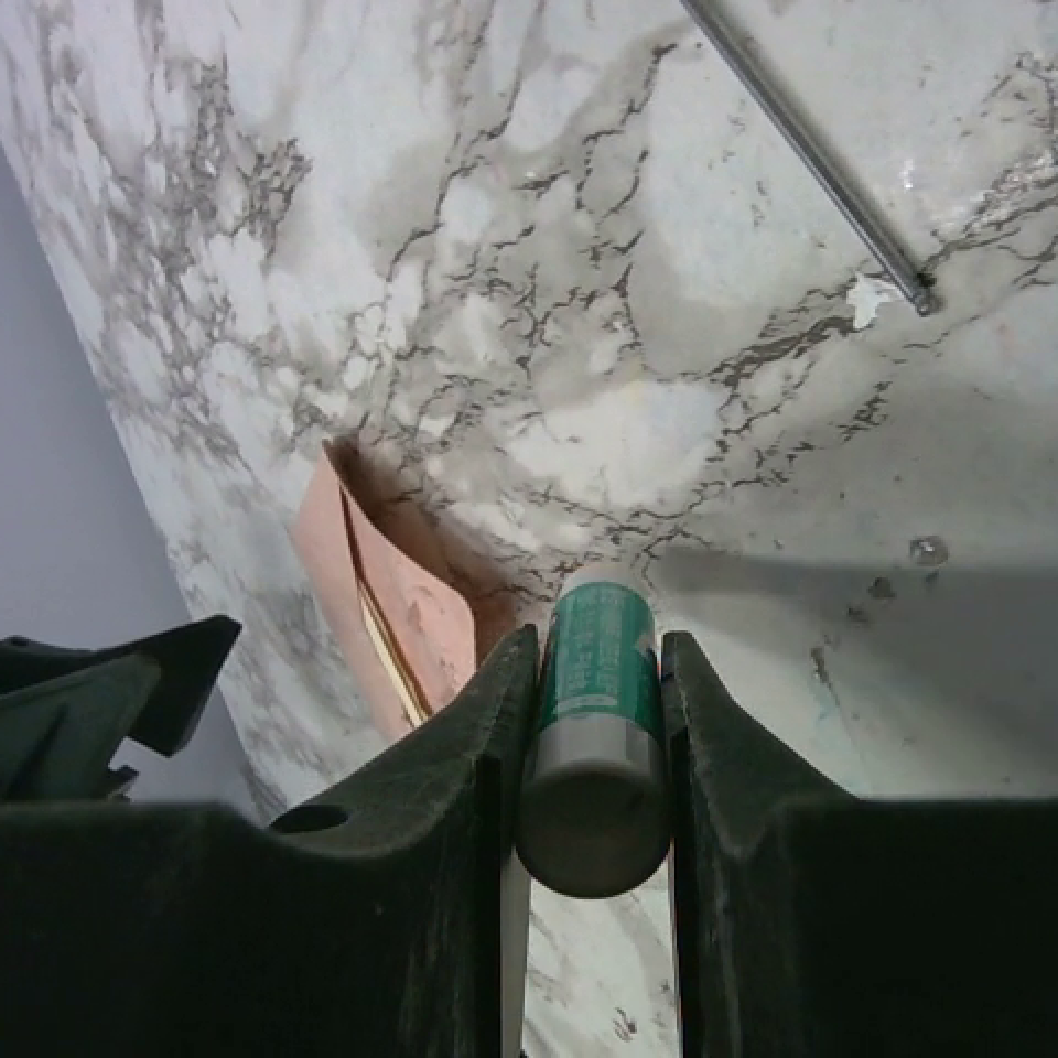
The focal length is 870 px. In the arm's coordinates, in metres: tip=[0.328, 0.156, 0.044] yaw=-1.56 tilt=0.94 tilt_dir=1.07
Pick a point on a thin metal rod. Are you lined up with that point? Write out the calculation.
Thin metal rod: at (812, 153)
Where the gripper would land if it went straight down: (731, 591)
Offset right in the image ~ 0.016 m
Offset up in the image ~ 0.078 m
Image right, in the arm's axes = (cos(yaw), sin(yaw)) = (cos(-1.56), sin(-1.56)) = (0.011, -1.000)
Image up, in the arm's axes = (-sin(yaw), cos(yaw)) = (1.000, 0.011)
Move = offset right * image right + offset up * image up = 0.016 * (0.011, -1.000) + 0.078 * (1.000, 0.011) = (0.078, -0.015) m
Target = tip + move = (0.328, 0.156) + (0.078, -0.015) = (0.406, 0.141) m
Length of the move = sqrt(0.078**2 + (-0.015)**2) = 0.079 m
Lined up (within 0.02 m)? 0.079 >= 0.02, so no
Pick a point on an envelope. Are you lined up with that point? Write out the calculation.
Envelope: at (391, 638)
Where the gripper would land if it went straight down: (731, 591)
Offset right in the image ~ -0.176 m
Offset up in the image ~ -0.096 m
Image right, in the arm's axes = (cos(yaw), sin(yaw)) = (cos(-1.56), sin(-1.56)) = (0.011, -1.000)
Image up, in the arm's axes = (-sin(yaw), cos(yaw)) = (1.000, 0.011)
Move = offset right * image right + offset up * image up = -0.176 * (0.011, -1.000) + (-0.096) * (1.000, 0.011) = (-0.098, 0.175) m
Target = tip + move = (0.328, 0.156) + (-0.098, 0.175) = (0.230, 0.331) m
Length of the move = sqrt((-0.098)**2 + 0.175**2) = 0.201 m
Lined up (within 0.02 m)? 0.201 >= 0.02, so no
